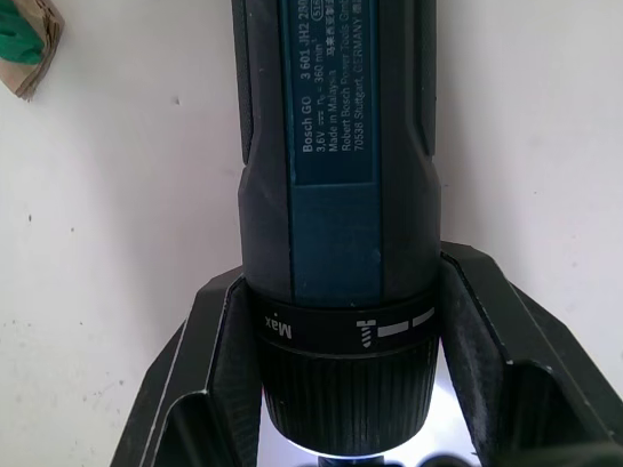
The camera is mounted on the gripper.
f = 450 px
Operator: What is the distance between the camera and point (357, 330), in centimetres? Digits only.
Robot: 7.6
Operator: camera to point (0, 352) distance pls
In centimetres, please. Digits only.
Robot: 13.9
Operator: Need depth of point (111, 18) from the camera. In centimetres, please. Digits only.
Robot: 10.7
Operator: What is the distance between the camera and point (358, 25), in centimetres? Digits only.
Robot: 6.5
